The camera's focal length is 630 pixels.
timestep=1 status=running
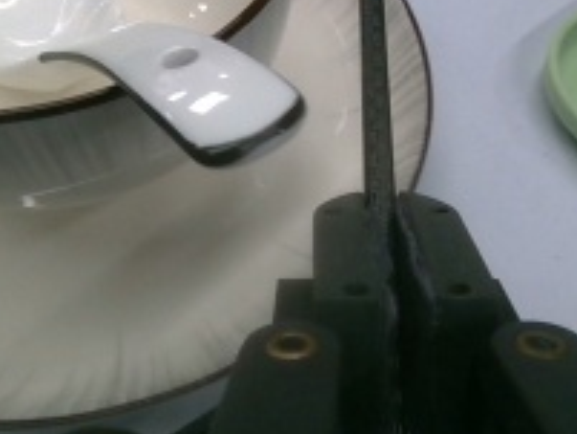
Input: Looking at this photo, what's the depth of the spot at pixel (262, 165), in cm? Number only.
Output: 17.6
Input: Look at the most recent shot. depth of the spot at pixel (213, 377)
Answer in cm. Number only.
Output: 12.1
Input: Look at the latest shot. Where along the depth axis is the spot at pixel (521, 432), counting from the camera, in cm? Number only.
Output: 6.0
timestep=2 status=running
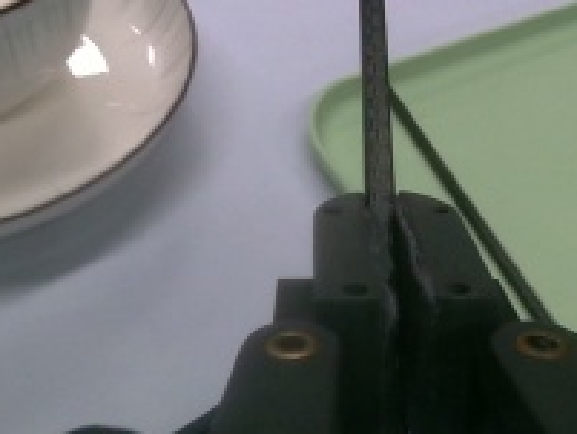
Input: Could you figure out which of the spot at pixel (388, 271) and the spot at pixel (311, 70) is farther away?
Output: spot at pixel (311, 70)
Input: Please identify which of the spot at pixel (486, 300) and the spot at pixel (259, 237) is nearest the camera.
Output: spot at pixel (486, 300)
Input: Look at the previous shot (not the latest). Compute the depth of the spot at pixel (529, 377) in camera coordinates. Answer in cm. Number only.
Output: 6.2
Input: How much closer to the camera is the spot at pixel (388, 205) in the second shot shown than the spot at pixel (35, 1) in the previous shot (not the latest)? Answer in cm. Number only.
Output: 6.4
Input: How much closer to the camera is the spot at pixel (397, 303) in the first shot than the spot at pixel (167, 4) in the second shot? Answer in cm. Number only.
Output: 18.0
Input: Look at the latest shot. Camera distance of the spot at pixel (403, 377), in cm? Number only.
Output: 8.1
